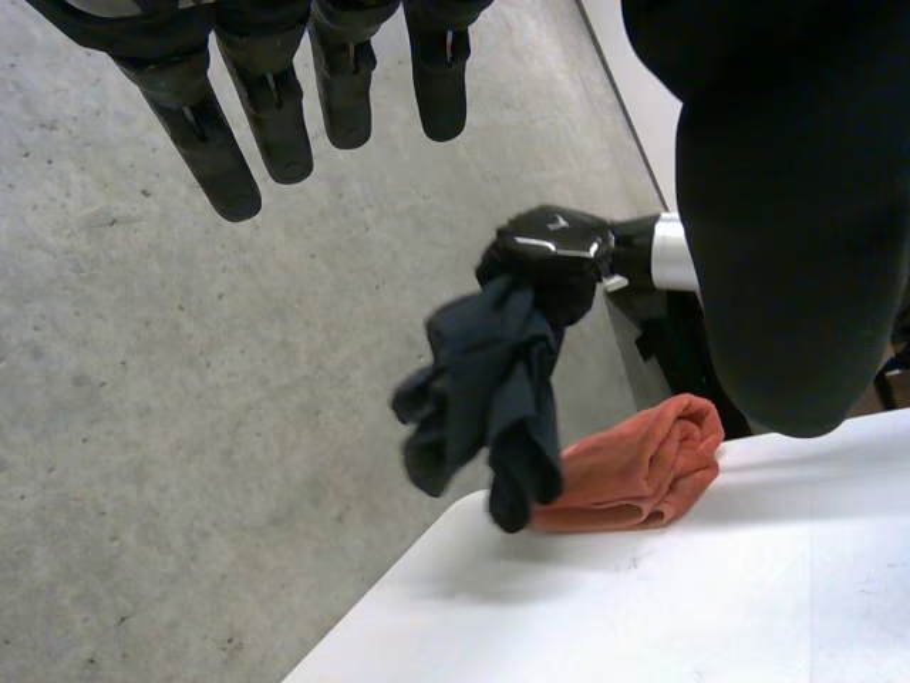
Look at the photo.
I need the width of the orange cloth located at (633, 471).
approx. 11.5 cm

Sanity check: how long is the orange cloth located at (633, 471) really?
approx. 25.3 cm

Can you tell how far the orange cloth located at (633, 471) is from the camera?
approx. 58.0 cm

